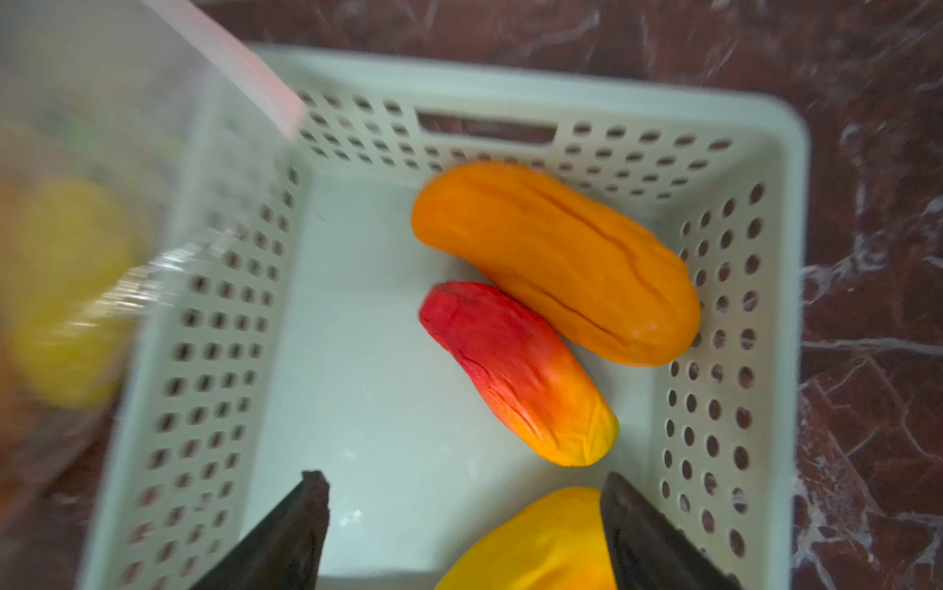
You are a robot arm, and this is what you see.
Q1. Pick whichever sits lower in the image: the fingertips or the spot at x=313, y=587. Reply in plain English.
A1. The spot at x=313, y=587 is lower in the image.

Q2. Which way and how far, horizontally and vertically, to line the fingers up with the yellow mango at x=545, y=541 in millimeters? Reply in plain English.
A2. Adjust 38 millimetres to the right and 74 millimetres down.

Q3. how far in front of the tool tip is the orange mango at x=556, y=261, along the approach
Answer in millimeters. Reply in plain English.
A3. Still 84 millimetres.

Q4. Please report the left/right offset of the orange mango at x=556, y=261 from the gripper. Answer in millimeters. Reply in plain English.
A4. It's 44 millimetres to the right.

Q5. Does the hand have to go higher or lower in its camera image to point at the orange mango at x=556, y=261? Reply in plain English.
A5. Up in the wrist-cam view.

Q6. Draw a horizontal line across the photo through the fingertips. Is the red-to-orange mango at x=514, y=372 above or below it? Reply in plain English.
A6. In the photo, the red-to-orange mango at x=514, y=372 is above the fingertips.

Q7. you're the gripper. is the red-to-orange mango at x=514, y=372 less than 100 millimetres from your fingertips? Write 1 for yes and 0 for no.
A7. 1

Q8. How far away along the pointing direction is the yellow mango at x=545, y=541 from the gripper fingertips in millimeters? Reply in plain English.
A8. About 27 millimetres, forward only.

